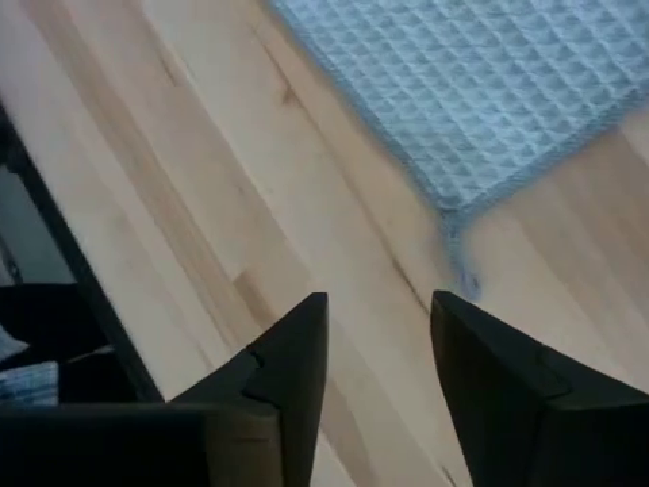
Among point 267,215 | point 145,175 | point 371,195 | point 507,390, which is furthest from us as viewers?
point 145,175

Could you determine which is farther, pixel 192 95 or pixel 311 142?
pixel 192 95

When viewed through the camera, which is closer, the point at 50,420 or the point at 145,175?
the point at 50,420

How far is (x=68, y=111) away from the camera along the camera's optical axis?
0.275 meters

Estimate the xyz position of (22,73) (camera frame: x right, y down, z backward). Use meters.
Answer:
(-0.195, -0.110, -0.291)

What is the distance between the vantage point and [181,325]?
0.252m

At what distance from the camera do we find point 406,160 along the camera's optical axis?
17.3 centimetres

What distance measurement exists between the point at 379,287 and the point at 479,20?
0.108 meters

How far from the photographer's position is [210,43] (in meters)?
0.213

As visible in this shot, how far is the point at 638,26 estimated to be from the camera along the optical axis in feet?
0.424

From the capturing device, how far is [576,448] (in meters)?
0.053

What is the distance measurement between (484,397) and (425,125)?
0.378 feet

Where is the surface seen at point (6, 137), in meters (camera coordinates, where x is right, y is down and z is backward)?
(-0.214, -0.072, -0.304)

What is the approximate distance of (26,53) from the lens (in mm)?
286

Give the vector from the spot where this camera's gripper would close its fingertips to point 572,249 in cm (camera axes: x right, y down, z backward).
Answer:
(7.0, -1.6, -3.9)

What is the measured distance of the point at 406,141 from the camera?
171 mm

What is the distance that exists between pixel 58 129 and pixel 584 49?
28.9 cm

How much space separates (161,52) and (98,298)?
15.9cm

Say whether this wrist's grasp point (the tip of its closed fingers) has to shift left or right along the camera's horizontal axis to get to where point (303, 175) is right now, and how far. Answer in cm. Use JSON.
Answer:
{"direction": "left", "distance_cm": 2.5}

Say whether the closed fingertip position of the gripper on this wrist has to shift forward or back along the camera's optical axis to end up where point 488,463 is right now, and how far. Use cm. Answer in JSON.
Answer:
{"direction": "back", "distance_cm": 3.2}

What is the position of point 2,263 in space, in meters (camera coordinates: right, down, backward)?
(-1.338, 0.082, -1.880)

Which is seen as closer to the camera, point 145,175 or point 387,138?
point 387,138

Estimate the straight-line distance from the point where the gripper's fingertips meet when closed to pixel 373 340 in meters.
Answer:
0.087

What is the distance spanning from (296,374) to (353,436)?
155 mm

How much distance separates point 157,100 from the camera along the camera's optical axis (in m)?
0.236

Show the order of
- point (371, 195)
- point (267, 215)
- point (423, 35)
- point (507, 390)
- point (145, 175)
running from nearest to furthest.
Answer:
point (507, 390)
point (423, 35)
point (371, 195)
point (267, 215)
point (145, 175)

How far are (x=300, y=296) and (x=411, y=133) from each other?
90mm
